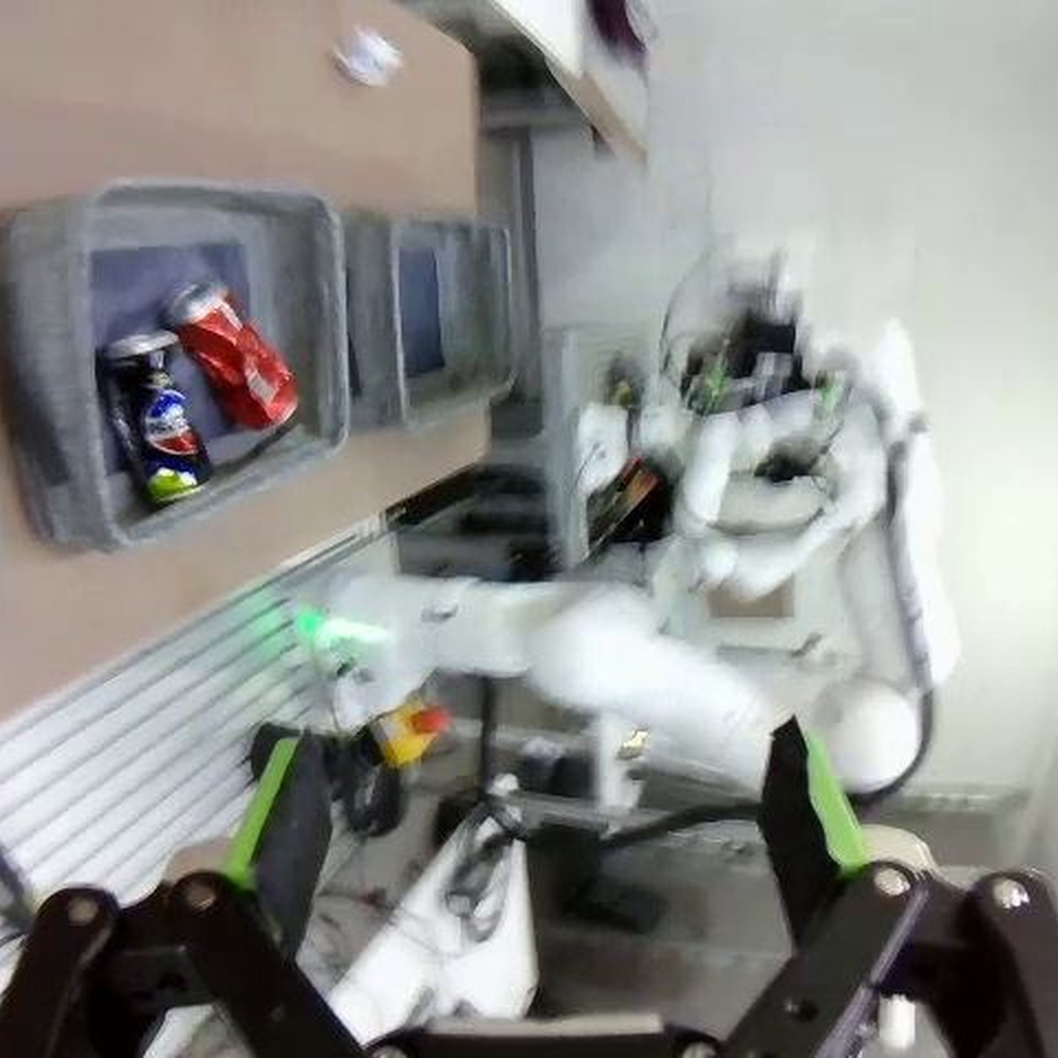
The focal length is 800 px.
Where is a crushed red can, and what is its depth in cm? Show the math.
Pixel: (254, 384)
Endpoints: (205, 374), (261, 338)
Apparent span = sqrt((261 - 205)**2 + (374 - 338)**2) = 67 px
Actual span ~ 5.1 cm
Depth = focal length * actual span / apparent span = 800 * 5.1 / 67 = 60.9 cm
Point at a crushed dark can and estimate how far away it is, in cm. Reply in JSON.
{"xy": [162, 446], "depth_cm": 50.6}
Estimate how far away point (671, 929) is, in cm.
313.5
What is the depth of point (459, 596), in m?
0.971
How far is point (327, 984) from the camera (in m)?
0.893
